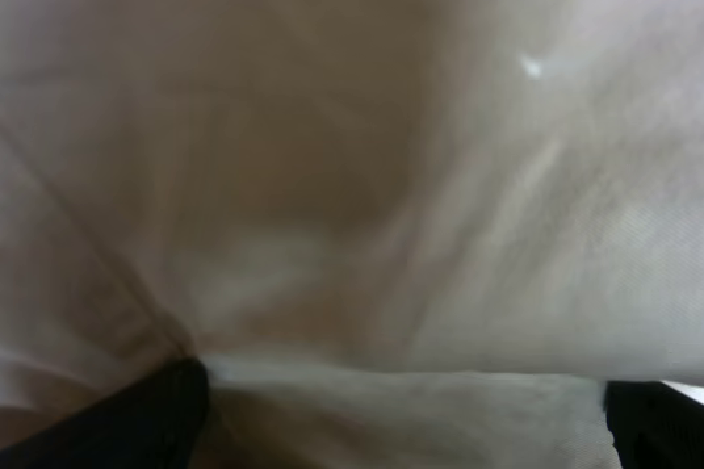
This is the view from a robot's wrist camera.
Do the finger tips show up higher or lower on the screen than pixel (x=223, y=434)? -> Higher.
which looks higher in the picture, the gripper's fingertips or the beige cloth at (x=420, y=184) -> The beige cloth at (x=420, y=184).
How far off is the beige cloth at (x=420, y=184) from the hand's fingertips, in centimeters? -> 4.6 cm.
